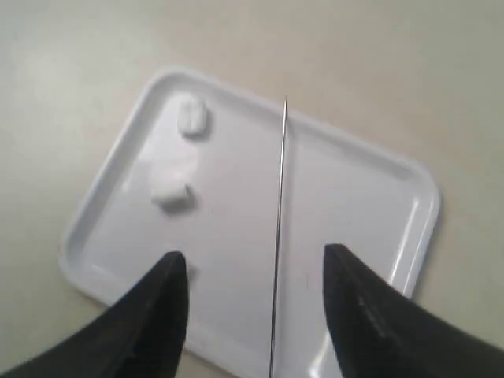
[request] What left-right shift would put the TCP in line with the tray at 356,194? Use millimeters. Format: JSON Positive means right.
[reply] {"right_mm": 86}
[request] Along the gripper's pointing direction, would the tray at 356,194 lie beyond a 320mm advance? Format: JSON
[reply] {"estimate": false}
